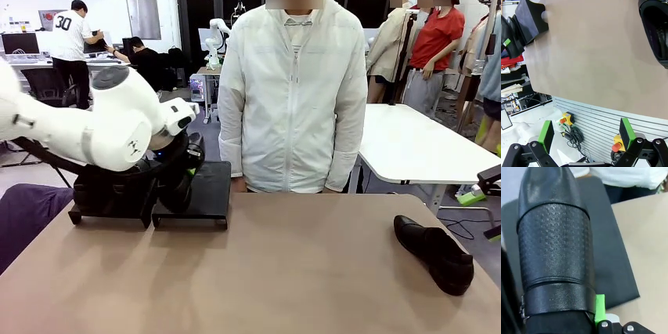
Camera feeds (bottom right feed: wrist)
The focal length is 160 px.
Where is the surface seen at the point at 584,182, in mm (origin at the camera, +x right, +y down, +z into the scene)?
(-1, -133, 296)

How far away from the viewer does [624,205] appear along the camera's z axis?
418 mm

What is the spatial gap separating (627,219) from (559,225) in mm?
310

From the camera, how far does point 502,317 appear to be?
25.3 centimetres

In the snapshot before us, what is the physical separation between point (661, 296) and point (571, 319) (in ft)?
1.009

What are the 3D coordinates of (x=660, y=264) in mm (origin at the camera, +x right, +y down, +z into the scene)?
(186, 32, 364)

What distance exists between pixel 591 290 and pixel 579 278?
1.5 cm

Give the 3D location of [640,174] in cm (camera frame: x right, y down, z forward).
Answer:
(16.4, -23.2, 42.6)

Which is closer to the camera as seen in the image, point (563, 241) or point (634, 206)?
point (563, 241)

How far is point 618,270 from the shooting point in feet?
0.937

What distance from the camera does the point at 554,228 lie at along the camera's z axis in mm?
129

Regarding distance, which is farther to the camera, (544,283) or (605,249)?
(605,249)

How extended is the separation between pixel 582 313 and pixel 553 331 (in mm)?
25

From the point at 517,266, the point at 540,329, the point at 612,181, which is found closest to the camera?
the point at 540,329

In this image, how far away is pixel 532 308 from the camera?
0.111 metres

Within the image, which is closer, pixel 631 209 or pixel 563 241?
pixel 563 241

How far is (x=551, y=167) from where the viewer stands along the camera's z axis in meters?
0.139

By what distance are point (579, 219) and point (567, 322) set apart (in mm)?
84

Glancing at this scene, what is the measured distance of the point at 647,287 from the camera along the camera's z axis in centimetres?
34.8

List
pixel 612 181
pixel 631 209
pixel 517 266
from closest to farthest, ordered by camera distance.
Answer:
pixel 517 266 < pixel 631 209 < pixel 612 181

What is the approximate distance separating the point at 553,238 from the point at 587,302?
57mm

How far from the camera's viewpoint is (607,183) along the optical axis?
482mm

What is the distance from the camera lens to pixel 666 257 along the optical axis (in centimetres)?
36.9
